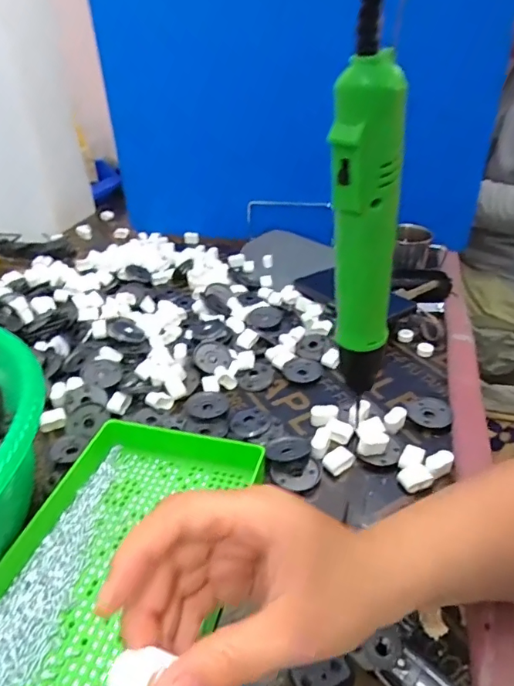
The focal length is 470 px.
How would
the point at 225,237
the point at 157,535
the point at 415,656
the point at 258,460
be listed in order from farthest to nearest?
the point at 225,237 > the point at 258,460 > the point at 415,656 > the point at 157,535

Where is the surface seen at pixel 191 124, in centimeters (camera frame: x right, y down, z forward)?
(-8.8, -29.2, 63.0)

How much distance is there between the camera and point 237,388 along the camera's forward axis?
0.517 m

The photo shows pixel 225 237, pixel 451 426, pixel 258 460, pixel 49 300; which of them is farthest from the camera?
pixel 225 237

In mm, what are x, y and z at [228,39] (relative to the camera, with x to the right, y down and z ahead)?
(-26, -285, 442)

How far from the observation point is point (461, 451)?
0.440 m

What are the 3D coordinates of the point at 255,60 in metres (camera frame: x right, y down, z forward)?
(-0.002, -0.263, 0.438)

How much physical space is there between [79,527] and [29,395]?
0.111 meters

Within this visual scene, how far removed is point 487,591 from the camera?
276 millimetres

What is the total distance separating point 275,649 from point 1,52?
97.2 cm

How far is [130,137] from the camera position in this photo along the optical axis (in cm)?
72.7

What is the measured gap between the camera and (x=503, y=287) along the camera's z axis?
111.9 centimetres

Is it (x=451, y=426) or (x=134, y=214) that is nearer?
(x=451, y=426)

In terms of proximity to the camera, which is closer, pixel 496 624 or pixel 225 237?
pixel 496 624

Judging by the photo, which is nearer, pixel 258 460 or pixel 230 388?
pixel 258 460

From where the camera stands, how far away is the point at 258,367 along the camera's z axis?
1.740 feet

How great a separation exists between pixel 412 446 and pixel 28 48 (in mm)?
915

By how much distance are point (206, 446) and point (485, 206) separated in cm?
88.6

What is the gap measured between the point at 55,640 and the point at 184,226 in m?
0.692

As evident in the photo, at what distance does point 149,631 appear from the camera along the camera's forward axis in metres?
0.186

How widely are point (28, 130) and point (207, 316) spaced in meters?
0.577

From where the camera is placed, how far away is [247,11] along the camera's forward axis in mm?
381

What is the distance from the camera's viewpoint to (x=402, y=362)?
0.547 metres
